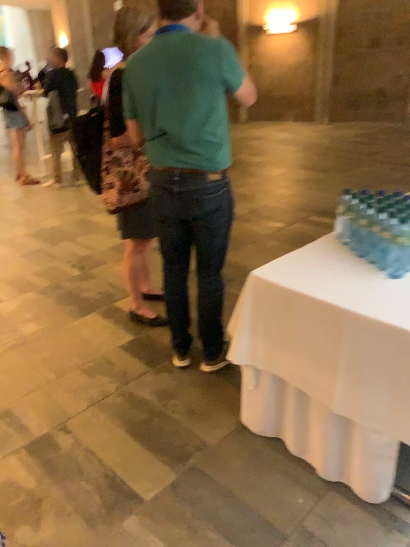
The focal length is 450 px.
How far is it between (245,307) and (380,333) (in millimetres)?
575

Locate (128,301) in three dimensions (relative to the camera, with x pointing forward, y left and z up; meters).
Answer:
(3.03, 0.51, -0.22)

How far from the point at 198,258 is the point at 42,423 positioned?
102 centimetres

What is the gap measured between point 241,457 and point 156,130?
143 cm

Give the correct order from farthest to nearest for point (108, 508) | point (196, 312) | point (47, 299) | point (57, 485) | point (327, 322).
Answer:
point (47, 299) → point (196, 312) → point (57, 485) → point (108, 508) → point (327, 322)

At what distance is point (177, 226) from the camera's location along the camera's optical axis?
7.41 feet

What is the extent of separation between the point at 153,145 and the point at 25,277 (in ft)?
6.15

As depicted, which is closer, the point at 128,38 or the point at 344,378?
the point at 344,378

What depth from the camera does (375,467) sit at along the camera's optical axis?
157 cm

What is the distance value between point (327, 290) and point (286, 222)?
277 centimetres

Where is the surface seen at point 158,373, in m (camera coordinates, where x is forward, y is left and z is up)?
(2.33, 0.24, -0.54)

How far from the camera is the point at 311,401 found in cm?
171

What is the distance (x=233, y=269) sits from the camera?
2.19 m

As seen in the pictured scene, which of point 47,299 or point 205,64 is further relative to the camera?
point 47,299

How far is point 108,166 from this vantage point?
230 cm

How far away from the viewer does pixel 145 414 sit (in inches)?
80.9

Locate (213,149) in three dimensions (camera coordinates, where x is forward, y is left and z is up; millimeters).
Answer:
(1845, -38, 478)

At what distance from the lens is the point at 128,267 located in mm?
3461

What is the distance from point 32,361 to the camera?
2.44m

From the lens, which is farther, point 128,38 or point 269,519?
point 128,38

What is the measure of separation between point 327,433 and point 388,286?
0.59 meters

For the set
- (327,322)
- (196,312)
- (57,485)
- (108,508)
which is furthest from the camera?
(196,312)

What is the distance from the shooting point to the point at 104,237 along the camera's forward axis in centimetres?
418
